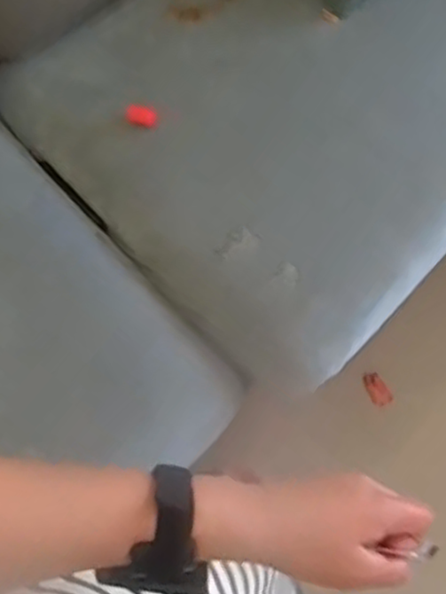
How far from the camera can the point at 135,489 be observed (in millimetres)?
402

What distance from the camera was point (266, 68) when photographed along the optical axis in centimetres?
98.9

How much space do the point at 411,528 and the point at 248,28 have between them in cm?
80.3

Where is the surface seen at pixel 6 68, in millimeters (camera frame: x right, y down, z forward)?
(-352, -372, 1098)

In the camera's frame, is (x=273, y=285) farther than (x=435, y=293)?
No

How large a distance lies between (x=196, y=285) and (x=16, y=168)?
301mm

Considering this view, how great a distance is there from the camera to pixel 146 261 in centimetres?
99.0

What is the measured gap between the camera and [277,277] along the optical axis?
37.01 inches

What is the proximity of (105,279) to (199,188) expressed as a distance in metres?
0.181

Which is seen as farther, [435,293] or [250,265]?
[435,293]

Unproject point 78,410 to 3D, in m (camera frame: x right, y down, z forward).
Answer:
(-0.187, 0.145, 0.926)

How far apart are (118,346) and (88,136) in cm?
34.1

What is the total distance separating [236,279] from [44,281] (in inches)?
10.12

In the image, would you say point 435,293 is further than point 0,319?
Yes

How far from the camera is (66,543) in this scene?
37.1 centimetres

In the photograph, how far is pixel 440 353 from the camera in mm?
1529

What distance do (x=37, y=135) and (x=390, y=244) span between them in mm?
570

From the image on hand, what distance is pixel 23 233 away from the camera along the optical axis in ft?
3.091

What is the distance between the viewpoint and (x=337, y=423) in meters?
1.550

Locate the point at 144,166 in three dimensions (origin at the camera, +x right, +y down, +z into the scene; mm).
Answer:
(-115, -193, 1004)

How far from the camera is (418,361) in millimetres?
1541
